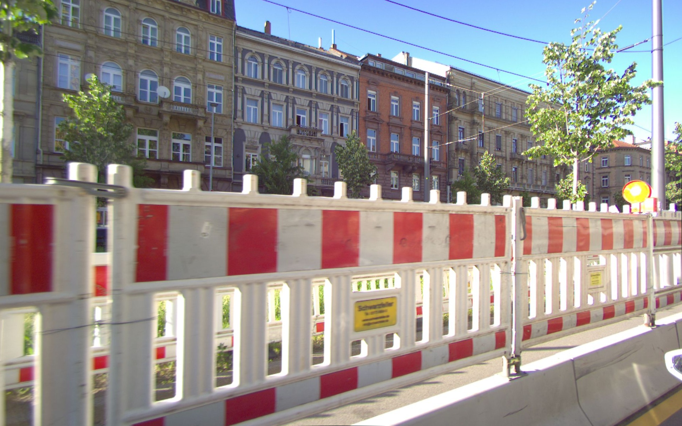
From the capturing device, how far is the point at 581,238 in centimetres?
285

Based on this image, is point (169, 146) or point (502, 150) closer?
point (169, 146)

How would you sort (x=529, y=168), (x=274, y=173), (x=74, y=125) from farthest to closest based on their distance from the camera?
1. (x=529, y=168)
2. (x=274, y=173)
3. (x=74, y=125)

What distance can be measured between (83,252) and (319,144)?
23554 mm

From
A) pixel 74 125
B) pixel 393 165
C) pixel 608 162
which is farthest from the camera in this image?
pixel 608 162

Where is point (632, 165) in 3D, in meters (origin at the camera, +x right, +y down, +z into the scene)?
(53.68, -8.93, 65.06)

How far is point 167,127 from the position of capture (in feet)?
84.6

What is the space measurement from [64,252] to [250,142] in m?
19.8

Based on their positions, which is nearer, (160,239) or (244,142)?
(160,239)

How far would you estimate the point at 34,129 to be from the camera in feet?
72.0

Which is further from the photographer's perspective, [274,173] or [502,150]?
[502,150]

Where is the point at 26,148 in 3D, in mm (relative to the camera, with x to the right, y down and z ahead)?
(-19692, -3977, 21732)

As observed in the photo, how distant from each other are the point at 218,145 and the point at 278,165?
35.8 ft

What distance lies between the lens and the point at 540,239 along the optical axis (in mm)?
2511

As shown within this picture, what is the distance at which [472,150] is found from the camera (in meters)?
42.2

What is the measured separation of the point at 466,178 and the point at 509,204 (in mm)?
14698

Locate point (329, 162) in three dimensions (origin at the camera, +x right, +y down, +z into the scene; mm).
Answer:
(-1276, -4813, 32637)

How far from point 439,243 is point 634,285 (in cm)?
261

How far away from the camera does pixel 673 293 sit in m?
3.74

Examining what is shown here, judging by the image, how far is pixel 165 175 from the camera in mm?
25493

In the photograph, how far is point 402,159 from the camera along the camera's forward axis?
116 feet

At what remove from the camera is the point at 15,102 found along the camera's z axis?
21.5m

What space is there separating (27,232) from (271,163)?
47.3ft
